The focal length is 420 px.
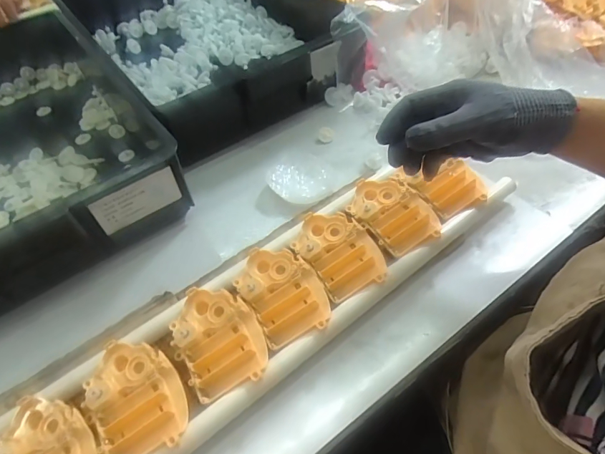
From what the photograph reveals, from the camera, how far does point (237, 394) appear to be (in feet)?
1.113

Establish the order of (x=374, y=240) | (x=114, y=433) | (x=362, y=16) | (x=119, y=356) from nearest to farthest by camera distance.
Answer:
(x=114, y=433) → (x=119, y=356) → (x=374, y=240) → (x=362, y=16)

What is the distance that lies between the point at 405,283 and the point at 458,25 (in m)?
0.489

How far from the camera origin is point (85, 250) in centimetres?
42.7

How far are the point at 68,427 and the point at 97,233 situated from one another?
18.7cm

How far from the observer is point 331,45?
0.581 m

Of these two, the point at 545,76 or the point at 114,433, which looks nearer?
the point at 114,433

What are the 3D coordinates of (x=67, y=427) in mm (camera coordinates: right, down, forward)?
(-180, 154, 320)

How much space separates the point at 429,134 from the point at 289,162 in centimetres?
23.6

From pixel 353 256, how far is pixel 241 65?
1.490 feet

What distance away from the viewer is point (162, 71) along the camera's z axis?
71.0 centimetres

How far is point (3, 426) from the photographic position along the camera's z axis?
0.339 metres

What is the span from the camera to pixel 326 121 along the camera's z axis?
60.4 centimetres

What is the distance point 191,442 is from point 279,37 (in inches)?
25.58

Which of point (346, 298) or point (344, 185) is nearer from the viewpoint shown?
point (346, 298)

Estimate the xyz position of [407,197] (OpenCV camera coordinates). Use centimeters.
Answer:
(11.4, -3.1, 45.1)

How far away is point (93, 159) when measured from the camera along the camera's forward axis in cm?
58.9

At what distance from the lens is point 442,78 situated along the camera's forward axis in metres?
0.612

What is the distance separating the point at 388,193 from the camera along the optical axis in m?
0.465

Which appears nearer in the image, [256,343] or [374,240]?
[256,343]

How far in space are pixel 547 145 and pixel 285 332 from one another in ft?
0.899

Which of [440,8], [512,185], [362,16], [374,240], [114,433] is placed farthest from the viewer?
[440,8]

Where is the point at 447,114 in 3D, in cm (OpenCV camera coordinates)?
(11.9, -9.2, 34.0)
